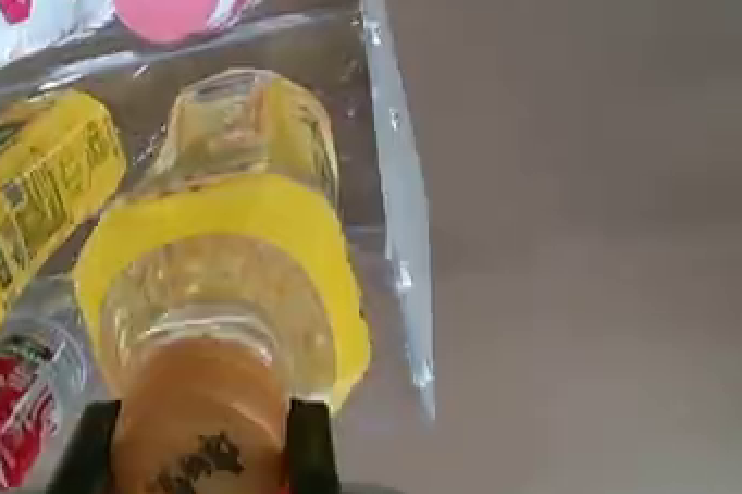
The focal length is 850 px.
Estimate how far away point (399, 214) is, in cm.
36.7
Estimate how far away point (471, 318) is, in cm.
56.2
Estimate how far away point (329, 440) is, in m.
0.13
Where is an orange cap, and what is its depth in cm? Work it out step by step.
Location: (199, 434)
Edges: (114, 435), (282, 445)
Size in pixels = √((282 - 114)² + (445 - 435)²) = 168 px
Real size ≈ 2.6 cm
Depth = focal length · real size / size in pixels = 850 · 2.6 / 168 = 13.2 cm
